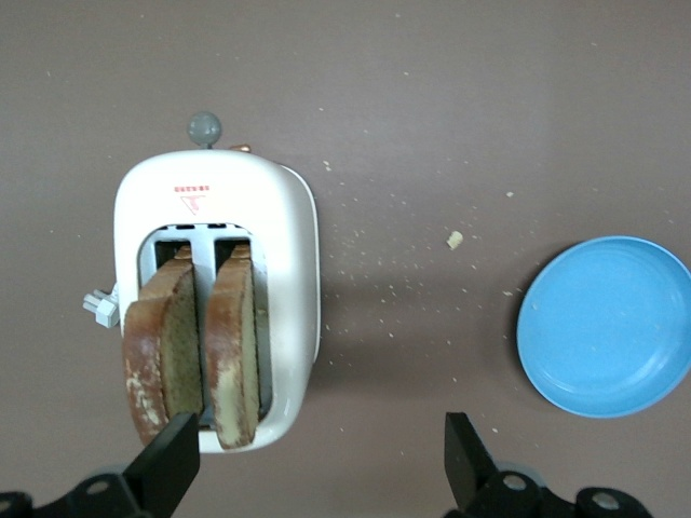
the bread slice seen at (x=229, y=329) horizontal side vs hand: Left.
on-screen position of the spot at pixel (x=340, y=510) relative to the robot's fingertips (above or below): Below.
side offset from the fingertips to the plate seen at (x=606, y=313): Right 29.2cm.
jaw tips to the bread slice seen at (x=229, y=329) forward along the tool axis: 5.9cm.
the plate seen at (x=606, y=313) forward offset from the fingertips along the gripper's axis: 29.2cm.
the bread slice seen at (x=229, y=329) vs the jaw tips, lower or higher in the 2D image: Higher.
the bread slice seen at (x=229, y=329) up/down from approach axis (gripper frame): Up 2.2cm.
